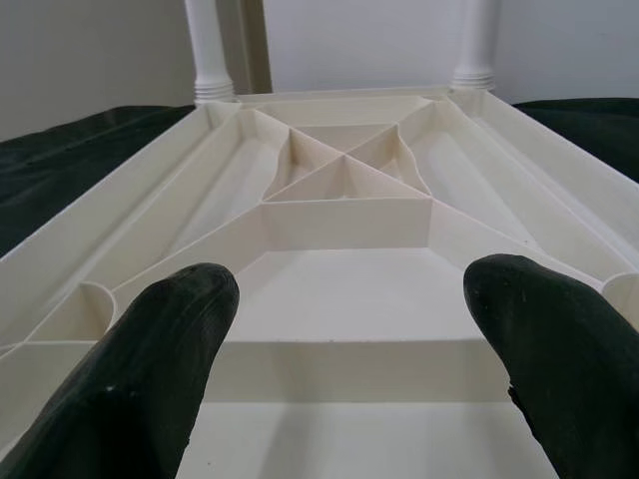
the spot at [443, 419] camera distance ... 13.5 cm.
closest to lens, the spot at [233, 112] or the spot at [484, 160] ... The spot at [484, 160].
the spot at [216, 330] camera distance ... 8.6 cm.
the spot at [50, 420] distance to camera ... 5.6 cm.
the spot at [405, 388] or the spot at [625, 226] in front ... The spot at [405, 388].
the spot at [625, 226] / the spot at [50, 420] distance ... 23.0 cm.
